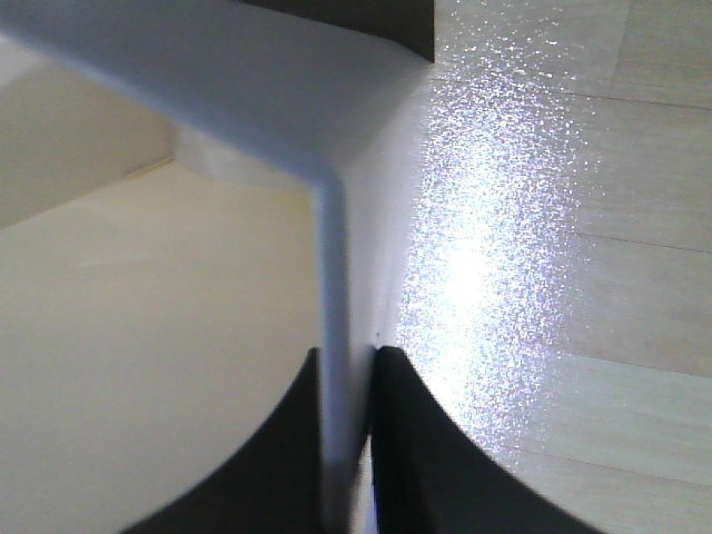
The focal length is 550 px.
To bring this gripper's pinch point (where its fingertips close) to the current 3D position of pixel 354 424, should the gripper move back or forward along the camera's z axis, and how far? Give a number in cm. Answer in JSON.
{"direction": "back", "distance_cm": 2.8}

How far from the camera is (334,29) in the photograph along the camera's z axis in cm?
15.6

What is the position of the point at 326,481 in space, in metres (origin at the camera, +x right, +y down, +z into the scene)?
(-0.005, 0.033, 0.079)

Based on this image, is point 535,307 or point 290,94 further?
point 535,307

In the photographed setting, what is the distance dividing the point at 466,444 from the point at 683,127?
51.8 centimetres

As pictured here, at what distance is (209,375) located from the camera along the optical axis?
25.6 centimetres

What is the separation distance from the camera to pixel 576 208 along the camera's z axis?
536 millimetres

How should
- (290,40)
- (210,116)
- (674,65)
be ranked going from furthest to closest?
(674,65) > (290,40) > (210,116)

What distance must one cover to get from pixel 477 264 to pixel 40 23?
53.5 cm

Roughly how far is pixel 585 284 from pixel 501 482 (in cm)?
52.9

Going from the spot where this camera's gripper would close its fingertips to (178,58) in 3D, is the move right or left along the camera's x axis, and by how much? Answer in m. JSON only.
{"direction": "left", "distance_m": 0.023}

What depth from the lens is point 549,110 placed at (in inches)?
20.28

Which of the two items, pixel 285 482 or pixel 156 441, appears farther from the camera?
pixel 156 441

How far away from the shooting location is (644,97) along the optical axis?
497 millimetres

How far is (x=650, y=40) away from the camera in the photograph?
48.3 cm

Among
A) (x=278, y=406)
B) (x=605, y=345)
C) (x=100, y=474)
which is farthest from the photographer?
(x=605, y=345)

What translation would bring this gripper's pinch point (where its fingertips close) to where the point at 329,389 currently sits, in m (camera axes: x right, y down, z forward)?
(-0.005, -0.006, -0.026)

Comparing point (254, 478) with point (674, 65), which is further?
point (674, 65)

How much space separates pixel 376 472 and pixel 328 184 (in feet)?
0.220

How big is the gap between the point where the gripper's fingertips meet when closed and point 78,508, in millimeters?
138

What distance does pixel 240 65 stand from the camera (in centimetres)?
8.1

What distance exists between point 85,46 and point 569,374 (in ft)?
1.974

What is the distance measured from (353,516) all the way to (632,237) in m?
0.519

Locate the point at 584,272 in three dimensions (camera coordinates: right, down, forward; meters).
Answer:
(0.225, 0.023, 0.552)

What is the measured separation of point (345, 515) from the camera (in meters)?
0.084

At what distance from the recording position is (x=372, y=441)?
11.3 centimetres

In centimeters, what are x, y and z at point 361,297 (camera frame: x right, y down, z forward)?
(0.0, 0.7, 8.3)
